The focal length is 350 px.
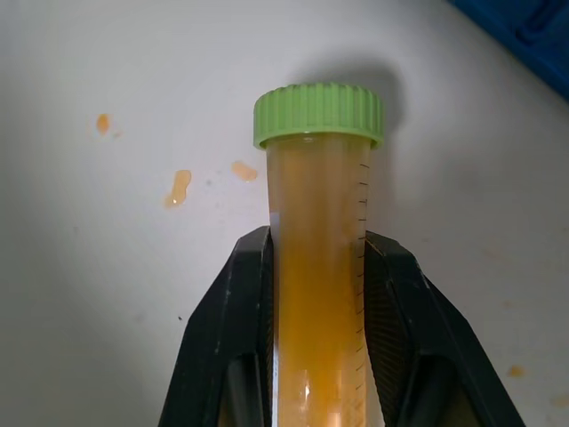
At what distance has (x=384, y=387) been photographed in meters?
0.074

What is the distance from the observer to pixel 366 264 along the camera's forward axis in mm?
87

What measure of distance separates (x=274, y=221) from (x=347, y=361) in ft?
0.131

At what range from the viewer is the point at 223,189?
12.5cm

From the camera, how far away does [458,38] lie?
0.110 metres

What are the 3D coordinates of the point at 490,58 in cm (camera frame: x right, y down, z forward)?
(6.5, -4.8, 10.9)

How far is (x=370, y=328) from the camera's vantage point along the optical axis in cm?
8.5

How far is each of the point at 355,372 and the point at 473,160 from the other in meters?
0.074

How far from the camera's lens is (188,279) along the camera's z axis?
5.00 inches

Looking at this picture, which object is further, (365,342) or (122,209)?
(122,209)

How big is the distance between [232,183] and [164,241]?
3.3 cm

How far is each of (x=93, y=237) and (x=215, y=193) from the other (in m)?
0.051

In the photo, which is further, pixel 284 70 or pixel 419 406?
pixel 284 70

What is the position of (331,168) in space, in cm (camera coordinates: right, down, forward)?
(1.2, -1.0, 8.2)

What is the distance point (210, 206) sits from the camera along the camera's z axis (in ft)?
0.412

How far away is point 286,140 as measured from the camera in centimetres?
8.4

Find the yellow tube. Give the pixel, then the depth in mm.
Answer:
(316, 266), 84 mm

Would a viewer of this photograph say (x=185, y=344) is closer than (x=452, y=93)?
Yes
